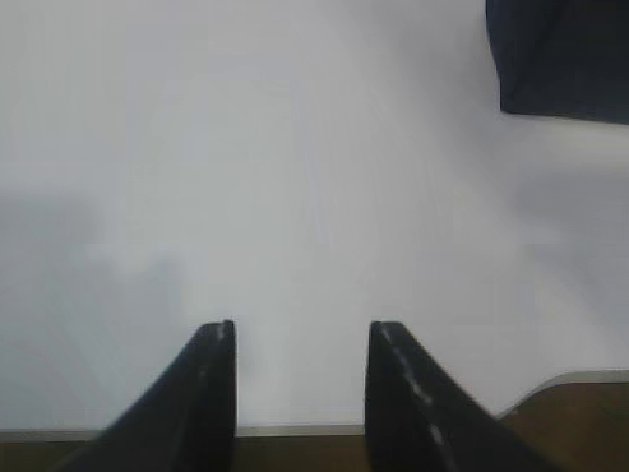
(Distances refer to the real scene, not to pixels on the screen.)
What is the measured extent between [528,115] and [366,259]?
149 millimetres

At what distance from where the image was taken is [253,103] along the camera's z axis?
40.8 centimetres

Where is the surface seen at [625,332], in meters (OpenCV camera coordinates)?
(0.152, 0.047, 0.319)

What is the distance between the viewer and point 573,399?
322 mm

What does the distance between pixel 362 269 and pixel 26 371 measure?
176 mm

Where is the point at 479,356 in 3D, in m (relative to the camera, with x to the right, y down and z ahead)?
(0.079, 0.058, 0.312)

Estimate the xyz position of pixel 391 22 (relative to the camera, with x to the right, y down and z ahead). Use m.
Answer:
(0.056, -0.156, 0.454)

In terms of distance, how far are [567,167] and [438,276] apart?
111 mm

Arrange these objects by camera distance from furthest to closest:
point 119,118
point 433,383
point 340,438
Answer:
point 119,118, point 340,438, point 433,383

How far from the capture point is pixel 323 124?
397 millimetres

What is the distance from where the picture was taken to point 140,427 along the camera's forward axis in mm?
89

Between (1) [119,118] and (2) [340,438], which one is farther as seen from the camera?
(1) [119,118]

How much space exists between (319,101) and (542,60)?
136 mm

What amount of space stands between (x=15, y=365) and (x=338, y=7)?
32.6 cm

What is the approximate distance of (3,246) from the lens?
1.134 feet

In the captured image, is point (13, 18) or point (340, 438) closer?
point (340, 438)

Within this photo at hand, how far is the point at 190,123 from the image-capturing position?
39.8cm

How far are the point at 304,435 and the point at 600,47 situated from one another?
0.823ft

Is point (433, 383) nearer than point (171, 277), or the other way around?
point (433, 383)

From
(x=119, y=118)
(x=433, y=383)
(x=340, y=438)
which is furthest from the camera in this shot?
(x=119, y=118)

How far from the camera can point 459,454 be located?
0.08m

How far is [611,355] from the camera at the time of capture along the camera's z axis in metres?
0.31

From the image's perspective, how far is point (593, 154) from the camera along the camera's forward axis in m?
0.38
